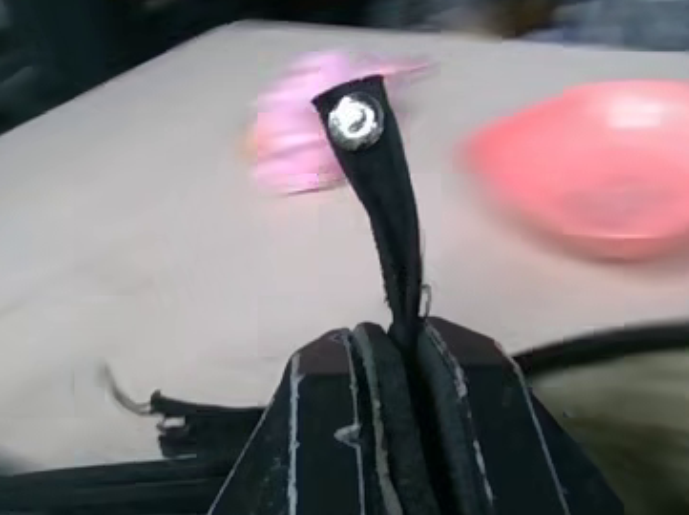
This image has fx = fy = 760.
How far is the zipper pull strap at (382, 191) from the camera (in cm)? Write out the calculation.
True size ≈ 2.8 cm
Endpoints: (346, 82), (420, 303)
Apparent size = √((420 − 346)² + (303 − 82)²) = 233 px
Depth = focal length × true size / apparent size = 760 × 2.8 / 233 = 9.1 cm
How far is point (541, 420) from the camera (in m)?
0.070
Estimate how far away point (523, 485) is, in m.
0.063
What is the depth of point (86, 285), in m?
0.436
